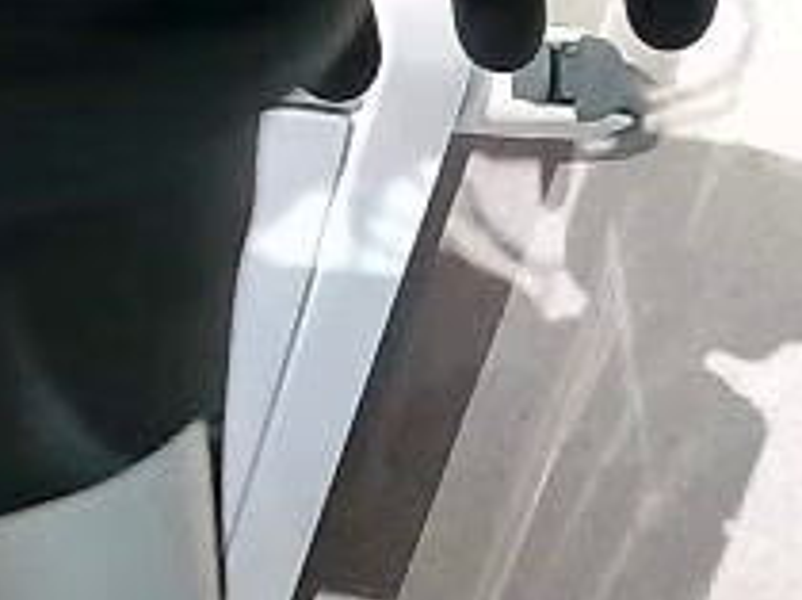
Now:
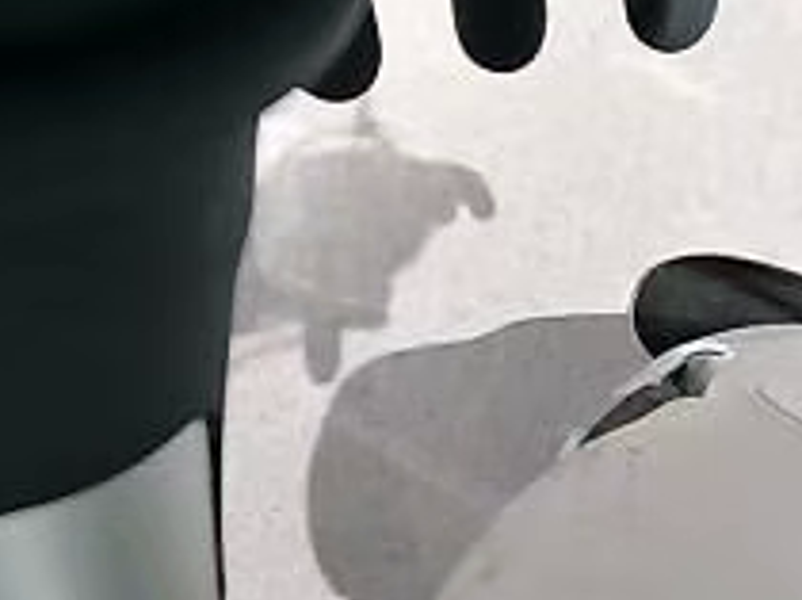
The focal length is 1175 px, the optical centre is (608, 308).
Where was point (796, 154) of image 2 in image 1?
out of view
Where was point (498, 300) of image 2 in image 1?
out of view
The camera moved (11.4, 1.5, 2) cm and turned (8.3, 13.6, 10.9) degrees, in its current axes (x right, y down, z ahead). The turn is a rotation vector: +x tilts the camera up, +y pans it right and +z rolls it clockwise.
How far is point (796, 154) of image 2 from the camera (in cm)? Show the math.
In image 1: out of view, so can't triangulate
Estimated depth ≈ 59.9 cm
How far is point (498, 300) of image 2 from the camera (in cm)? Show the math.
In image 1: out of view, so can't triangulate
Estimated depth ≈ 65.3 cm
